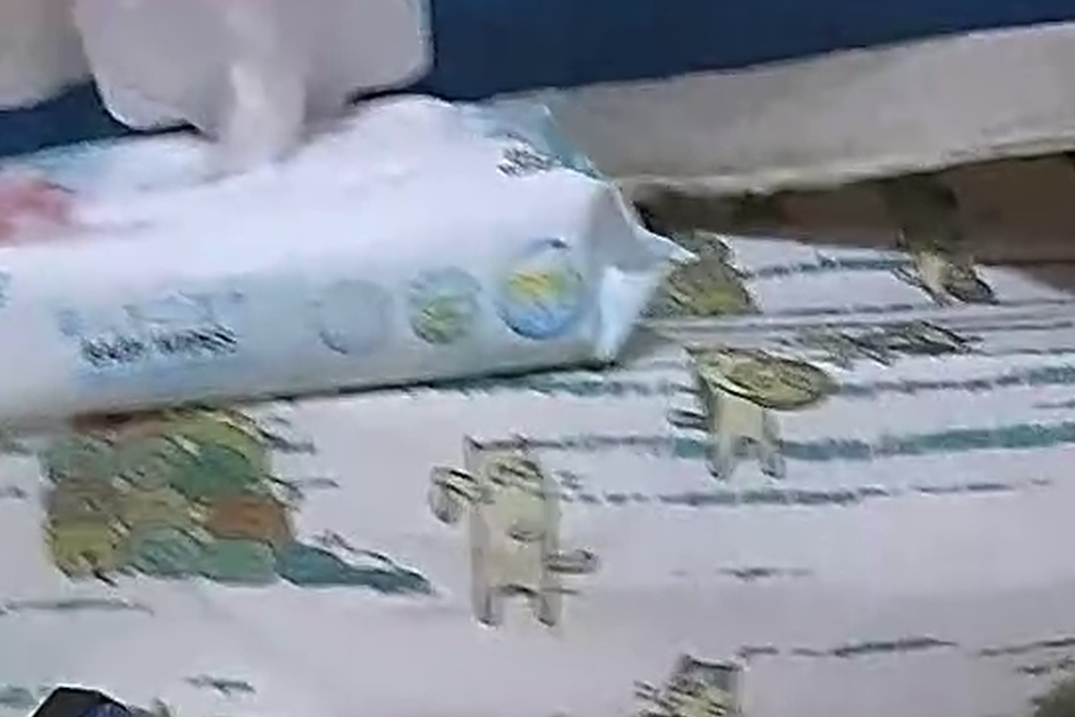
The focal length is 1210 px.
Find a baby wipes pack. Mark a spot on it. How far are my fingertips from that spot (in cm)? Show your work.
Where the fingertips would meet: at (647, 665), depth ≈ 13.1 cm
Baby wipes pack: at (430, 239), depth ≈ 30.9 cm
Forward = object depth - fingertip depth = 30.9 - 13.1 = 17.8 cm
Right of the fingertips ≈ -5.6 cm
Down from the fingertips ≈ -6.3 cm
Total distance = sqrt(forward^2 + right^2 + down^2) = sqrt(17.8^2 + (-5.6)^2 + (-6.3)^2) = 19.7 cm
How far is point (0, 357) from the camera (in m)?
0.29
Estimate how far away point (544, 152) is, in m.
0.33
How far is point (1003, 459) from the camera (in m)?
0.35
